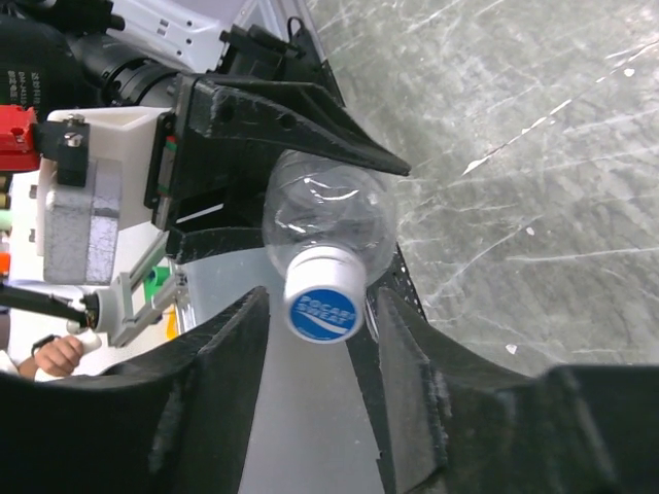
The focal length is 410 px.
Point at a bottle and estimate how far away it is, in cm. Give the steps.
Pixel: (331, 210)
Edges: (263, 237), (389, 266)
Size in the image = sqrt((389 - 263)^2 + (266 - 237)^2) = 129 px
True size ≈ 6.3 cm
Depth = focal length * true size / size in the image = 410 * 6.3 / 129 = 20.0 cm
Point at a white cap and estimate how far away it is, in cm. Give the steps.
Pixel: (325, 277)
Edges: (325, 246), (325, 343)
Size in the image = 343 - 246 = 97 px
True size ≈ 3.6 cm
Depth = focal length * true size / size in the image = 410 * 3.6 / 97 = 15.2 cm
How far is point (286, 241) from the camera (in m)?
0.19
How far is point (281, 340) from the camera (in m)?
0.59
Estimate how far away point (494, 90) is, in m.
0.39
